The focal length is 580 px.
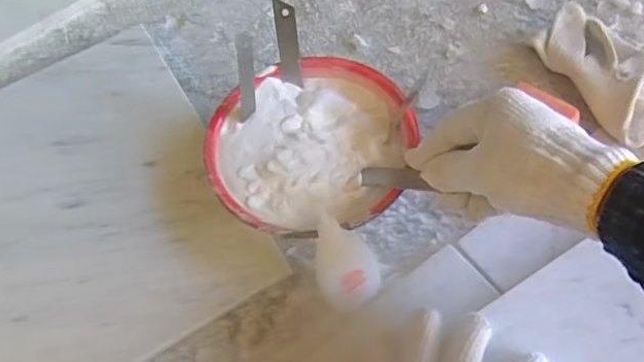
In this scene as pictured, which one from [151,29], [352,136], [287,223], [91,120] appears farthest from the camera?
[151,29]

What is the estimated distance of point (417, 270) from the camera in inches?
17.32

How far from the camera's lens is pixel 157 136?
1.693 ft

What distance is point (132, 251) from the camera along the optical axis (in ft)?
1.55

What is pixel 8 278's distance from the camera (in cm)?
46.6

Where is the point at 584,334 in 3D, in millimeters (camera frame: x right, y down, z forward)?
(181, 106, 396)

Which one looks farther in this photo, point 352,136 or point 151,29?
point 151,29

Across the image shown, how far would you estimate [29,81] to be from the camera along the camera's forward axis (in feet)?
1.79

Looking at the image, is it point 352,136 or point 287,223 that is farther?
point 352,136

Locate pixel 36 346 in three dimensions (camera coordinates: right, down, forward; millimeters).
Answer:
(-216, 125, 440)

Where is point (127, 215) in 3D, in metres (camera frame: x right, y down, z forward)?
(-0.163, 0.029, 0.488)

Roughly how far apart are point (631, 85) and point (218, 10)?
39.3 cm

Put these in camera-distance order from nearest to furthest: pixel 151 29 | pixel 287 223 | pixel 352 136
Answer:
pixel 287 223 → pixel 352 136 → pixel 151 29

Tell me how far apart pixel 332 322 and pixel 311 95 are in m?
0.19

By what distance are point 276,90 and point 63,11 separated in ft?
0.90

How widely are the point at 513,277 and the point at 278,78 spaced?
251 mm

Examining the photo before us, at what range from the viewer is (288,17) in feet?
1.53

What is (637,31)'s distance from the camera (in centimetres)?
54.8

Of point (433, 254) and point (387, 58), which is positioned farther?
point (387, 58)

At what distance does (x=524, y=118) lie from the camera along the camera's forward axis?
0.34m

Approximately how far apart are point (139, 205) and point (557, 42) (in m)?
0.39

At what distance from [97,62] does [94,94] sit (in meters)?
0.03

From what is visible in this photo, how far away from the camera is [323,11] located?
1.934 feet
